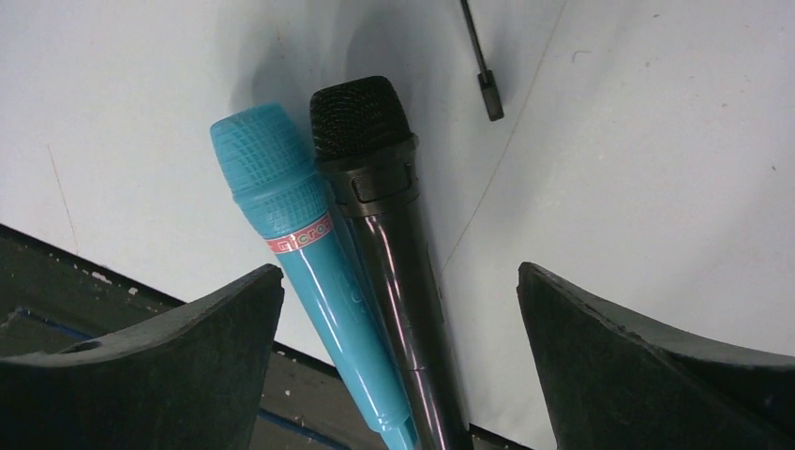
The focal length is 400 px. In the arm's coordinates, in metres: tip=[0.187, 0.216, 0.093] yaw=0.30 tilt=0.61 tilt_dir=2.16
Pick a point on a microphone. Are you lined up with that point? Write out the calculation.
Microphone: pixel (366, 140)
Going straight down, the gripper lands at: (422, 227)
Error right in the image ≈ -0.022 m
Error up in the image ≈ 0.044 m
Image right, in the arm's axes = (cos(yaw), sin(yaw)) = (cos(0.30), sin(0.30)) = (0.955, 0.296)
Image up, in the arm's axes = (-sin(yaw), cos(yaw)) = (-0.296, 0.955)
Move = error right * image right + error up * image up = -0.022 * (0.955, 0.296) + 0.044 * (-0.296, 0.955) = (-0.034, 0.036) m
Goal = tip + move = (0.187, 0.216) + (-0.034, 0.036) = (0.153, 0.252) m
Distance to move = sqrt((-0.034)^2 + 0.036^2) = 0.050 m
Lined up (within 0.02 m)? 0.050 >= 0.02, so no
